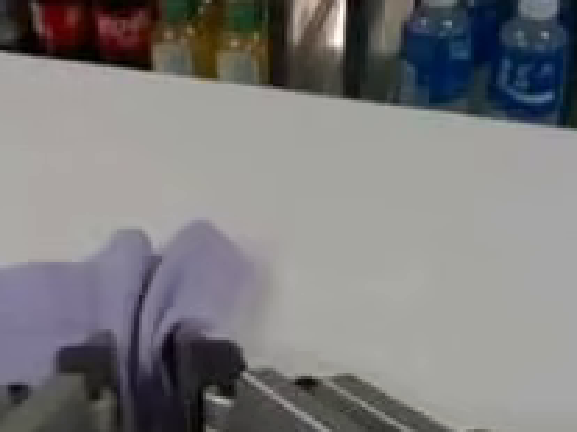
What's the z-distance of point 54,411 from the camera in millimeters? 184
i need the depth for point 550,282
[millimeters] 247
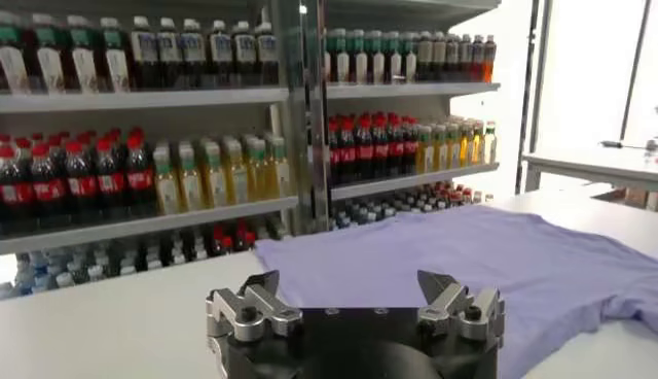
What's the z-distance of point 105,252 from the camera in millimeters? 1082
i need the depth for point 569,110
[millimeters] 2647
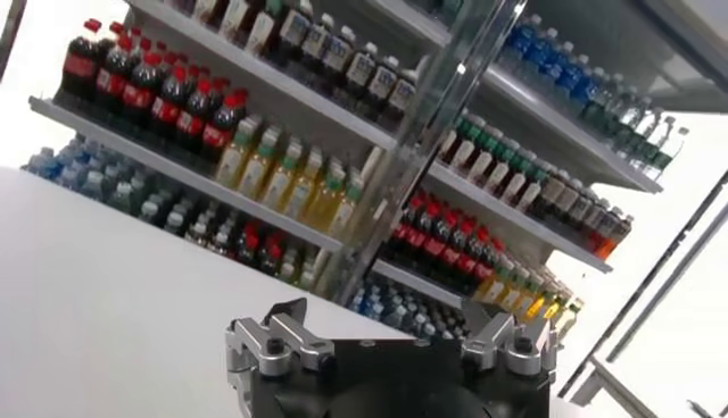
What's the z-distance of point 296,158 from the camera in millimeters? 1094
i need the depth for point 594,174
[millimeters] 1630
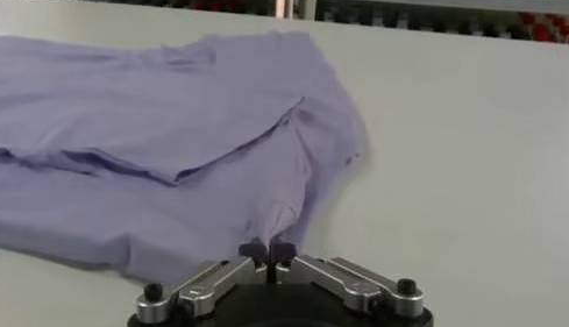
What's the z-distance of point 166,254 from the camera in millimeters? 248
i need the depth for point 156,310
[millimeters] 148
